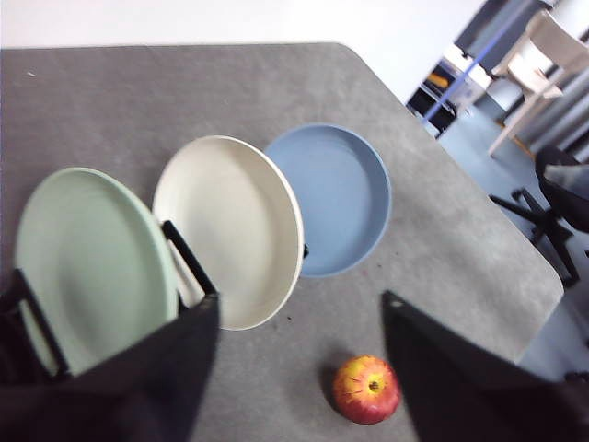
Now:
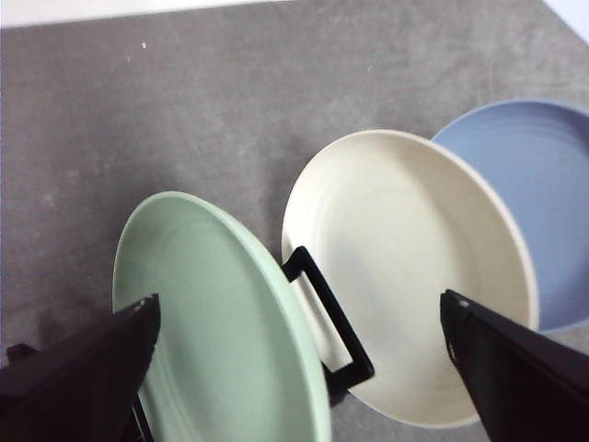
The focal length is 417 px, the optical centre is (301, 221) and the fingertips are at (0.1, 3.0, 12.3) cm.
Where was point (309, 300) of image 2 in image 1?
[174, 260]
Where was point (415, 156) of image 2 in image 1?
[241, 154]
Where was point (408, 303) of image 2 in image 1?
[242, 255]
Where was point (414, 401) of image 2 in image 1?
[246, 317]
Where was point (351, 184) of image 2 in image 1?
[201, 175]
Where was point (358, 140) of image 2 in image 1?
[203, 143]
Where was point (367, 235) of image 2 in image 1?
[215, 210]
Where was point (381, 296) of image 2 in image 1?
[225, 251]
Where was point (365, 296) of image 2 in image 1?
[215, 253]
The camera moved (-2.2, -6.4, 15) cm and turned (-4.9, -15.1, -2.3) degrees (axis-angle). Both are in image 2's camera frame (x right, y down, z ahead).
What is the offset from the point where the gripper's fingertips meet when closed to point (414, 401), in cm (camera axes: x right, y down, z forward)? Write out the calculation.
Match in image 1: (246, 317)
Lens distortion: small
Corrected for the turn = (246, 317) rotated by (4.9, 15.1, 2.3) degrees = (354, 280)
Disparity in y = 280 - 401 = -121 px
Pixels from centre = 280 - 221 = 59 px
Depth = (focal length * move down - pixels from centre * move ahead) / disparity = (417 * (-6.4) - 59 * 15) / (-121) = (-2668.8 - 885) / (-121) = -3553.8 / (-121) = 29.4 cm
Right of the camera = (x - centre x) * depth / focal length = (414 - 301) * 29.4 / 417 = 8.0 cm
Down from the camera = (y - centre y) * depth / focal length = (401 - 221) * 29.4 / 417 = 12.7 cm
From the fingertips = (right, down, depth) - fingertips = (8.0, 12.7, 29.4) - (0.1, 3.0, 12.3) = (7.9, 9.7, 17.1) cm
Between the fingers? no
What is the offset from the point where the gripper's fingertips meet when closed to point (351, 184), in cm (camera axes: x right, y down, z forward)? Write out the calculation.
Match in image 1: (201, 175)
Lens distortion: small
Corrected for the turn = (201, 175) rotated by (4.9, 15.1, 2.3) degrees = (315, 138)
Disparity in y = 138 - 184 = -46 px
Pixels from centre = 138 - 221 = -83 px
Depth = (focal length * move down - pixels from centre * move ahead) / disparity = (417 * (-6.4) - (-83) * 15) / (-46) = (-2668.8 - (-1245)) / (-46) = -1423.8 / (-46) = 31.0 cm
Right of the camera = (x - centre x) * depth / focal length = (351 - 301) * 31.0 / 417 = 3.7 cm
Down from the camera = (y - centre y) * depth / focal length = (184 - 221) * 31.0 / 417 = -2.8 cm
From the fingertips = (right, down, depth) - fingertips = (3.7, -2.8, 31.0) - (0.1, 3.0, 12.3) = (3.6, -5.8, 18.7) cm
Between the fingers? no
